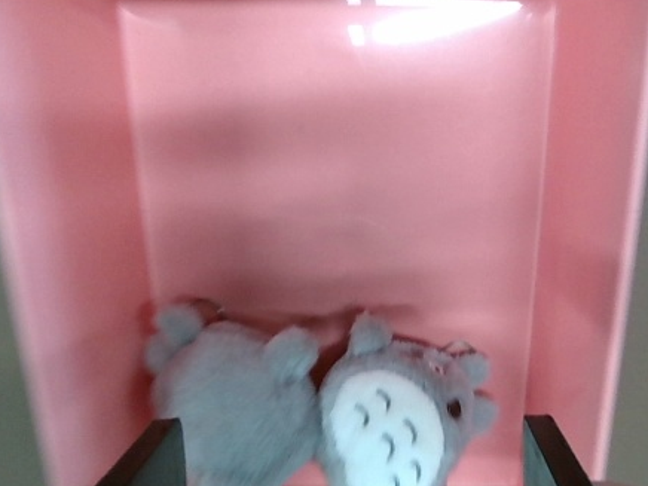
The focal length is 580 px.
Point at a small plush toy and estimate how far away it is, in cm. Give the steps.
Position in the image: (403, 407)
Endpoints: (320, 404), (461, 451)
Size in pixels = sqrt((461 - 320)^2 + (451 - 404)^2) = 149 px
True size: about 7.6 cm
Distance from the camera = focal length * true size / size in pixels = 580 * 7.6 / 149 = 29.6 cm
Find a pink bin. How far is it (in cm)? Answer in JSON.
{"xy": [306, 119], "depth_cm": 29.8}
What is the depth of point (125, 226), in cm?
30.0
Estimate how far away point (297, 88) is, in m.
0.293
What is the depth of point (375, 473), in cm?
27.7
